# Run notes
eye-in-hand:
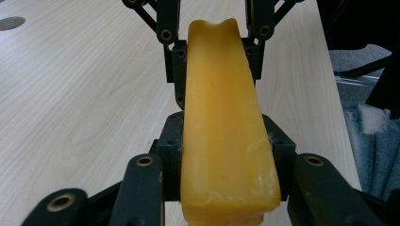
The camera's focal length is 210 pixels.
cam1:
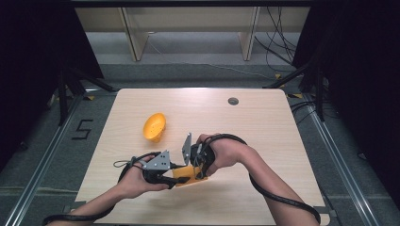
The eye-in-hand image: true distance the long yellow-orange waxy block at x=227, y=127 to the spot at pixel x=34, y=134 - 8 inches
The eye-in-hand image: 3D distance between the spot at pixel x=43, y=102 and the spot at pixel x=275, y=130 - 10 inches
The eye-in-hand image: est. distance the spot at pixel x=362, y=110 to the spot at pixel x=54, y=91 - 15 inches
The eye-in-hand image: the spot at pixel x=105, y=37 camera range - 13 inches
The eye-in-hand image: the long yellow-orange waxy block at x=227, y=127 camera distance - 3 inches
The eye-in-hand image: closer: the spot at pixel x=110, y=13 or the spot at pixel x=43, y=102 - The spot at pixel x=43, y=102
